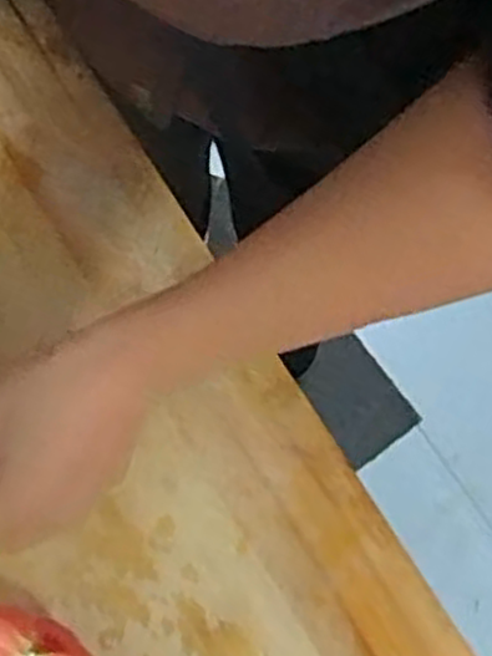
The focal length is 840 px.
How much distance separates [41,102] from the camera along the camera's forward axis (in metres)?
0.442

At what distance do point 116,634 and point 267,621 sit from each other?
0.071 m

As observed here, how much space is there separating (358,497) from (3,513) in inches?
6.90

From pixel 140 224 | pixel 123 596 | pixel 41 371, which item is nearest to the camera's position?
pixel 41 371

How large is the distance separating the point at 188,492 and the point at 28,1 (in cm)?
27.6

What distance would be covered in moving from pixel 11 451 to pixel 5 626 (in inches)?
3.08

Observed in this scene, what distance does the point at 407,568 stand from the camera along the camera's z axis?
1.362 feet

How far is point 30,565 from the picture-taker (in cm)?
39.5

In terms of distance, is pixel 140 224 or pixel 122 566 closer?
pixel 122 566

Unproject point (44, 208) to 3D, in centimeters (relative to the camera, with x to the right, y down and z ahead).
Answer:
(-10.5, -6.2, 43.1)

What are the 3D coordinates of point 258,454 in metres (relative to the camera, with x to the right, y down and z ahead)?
(0.005, 0.062, 0.414)

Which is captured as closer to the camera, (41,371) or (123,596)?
(41,371)

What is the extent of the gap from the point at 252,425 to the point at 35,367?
125 mm

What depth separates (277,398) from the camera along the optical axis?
0.422m

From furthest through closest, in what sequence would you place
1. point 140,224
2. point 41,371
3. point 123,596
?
point 140,224 > point 123,596 > point 41,371

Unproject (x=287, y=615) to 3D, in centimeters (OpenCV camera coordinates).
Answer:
(1.9, 13.5, 39.9)

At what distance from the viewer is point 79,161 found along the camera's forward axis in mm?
440

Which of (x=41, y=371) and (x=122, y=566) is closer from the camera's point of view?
(x=41, y=371)

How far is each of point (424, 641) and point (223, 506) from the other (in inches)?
4.40

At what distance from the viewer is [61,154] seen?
43.9 cm

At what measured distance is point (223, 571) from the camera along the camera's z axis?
1.314ft

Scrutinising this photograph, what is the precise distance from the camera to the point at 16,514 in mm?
330

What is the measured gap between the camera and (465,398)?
1.212 metres
